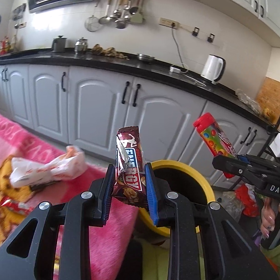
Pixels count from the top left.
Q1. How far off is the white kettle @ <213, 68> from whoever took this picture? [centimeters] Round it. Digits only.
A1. 86

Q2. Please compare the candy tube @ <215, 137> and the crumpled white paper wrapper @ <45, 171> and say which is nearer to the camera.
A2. candy tube

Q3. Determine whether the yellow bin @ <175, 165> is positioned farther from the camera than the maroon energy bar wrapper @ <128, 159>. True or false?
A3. true

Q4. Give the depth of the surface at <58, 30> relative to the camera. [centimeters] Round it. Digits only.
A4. 94

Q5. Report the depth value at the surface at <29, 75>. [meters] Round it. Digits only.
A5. 0.71

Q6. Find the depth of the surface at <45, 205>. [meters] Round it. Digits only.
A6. 0.06

